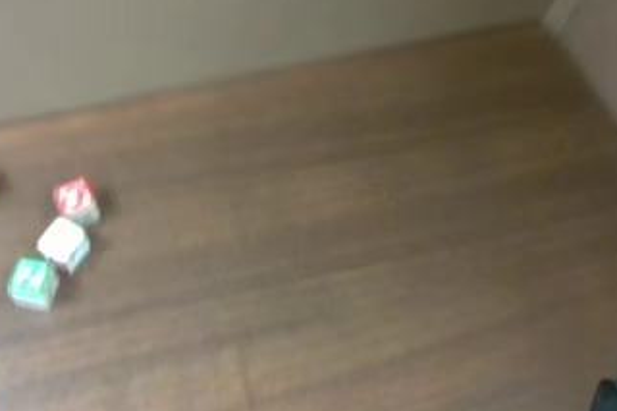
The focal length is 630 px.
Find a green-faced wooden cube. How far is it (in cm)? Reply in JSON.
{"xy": [31, 280], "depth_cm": 52.2}
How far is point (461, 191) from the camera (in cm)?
64.2
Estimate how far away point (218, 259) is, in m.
0.580
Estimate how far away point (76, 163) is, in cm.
62.2
